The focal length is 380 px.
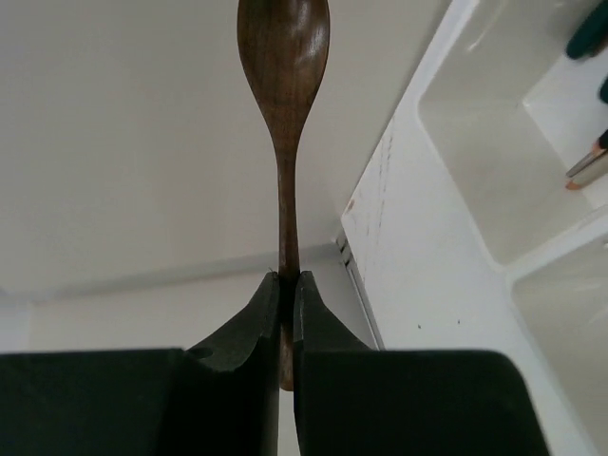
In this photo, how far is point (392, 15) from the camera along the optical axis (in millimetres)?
350

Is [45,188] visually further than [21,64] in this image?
Yes

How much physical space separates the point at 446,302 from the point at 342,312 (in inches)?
13.09

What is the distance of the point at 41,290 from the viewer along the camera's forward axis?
609 millimetres

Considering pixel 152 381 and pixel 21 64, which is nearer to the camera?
pixel 152 381

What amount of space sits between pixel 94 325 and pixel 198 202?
0.312 m

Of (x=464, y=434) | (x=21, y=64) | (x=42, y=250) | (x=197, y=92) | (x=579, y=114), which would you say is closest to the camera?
(x=464, y=434)

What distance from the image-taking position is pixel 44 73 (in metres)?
0.310

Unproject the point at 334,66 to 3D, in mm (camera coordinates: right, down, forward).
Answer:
(30, -168, 383)

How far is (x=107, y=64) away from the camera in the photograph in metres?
0.318

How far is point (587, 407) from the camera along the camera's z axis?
174 millimetres

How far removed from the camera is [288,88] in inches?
5.03

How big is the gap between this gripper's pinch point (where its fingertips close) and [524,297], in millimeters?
136

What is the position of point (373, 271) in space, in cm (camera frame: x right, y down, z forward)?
(10.4, 6.2, 57.3)

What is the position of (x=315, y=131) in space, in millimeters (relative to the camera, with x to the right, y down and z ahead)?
(12, -122, 460)

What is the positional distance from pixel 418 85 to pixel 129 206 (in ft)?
1.259

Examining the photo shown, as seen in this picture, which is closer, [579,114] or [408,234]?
[579,114]

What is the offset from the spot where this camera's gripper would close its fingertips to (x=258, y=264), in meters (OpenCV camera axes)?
(-0.087, 0.047, 0.589)

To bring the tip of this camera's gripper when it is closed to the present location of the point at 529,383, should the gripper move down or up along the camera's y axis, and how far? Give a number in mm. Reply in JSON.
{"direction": "down", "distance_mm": 111}

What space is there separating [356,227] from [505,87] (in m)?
0.390

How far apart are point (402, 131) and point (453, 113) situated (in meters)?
0.213

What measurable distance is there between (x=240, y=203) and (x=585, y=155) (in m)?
0.413

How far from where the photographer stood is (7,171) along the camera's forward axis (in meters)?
0.384

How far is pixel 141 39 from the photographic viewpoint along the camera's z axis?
30.7cm

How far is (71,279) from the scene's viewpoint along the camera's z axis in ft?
1.981

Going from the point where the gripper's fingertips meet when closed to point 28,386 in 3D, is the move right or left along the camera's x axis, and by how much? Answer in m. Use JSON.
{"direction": "left", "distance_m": 0.019}

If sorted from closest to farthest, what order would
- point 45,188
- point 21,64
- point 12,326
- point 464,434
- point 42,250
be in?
point 464,434 → point 21,64 → point 45,188 → point 42,250 → point 12,326
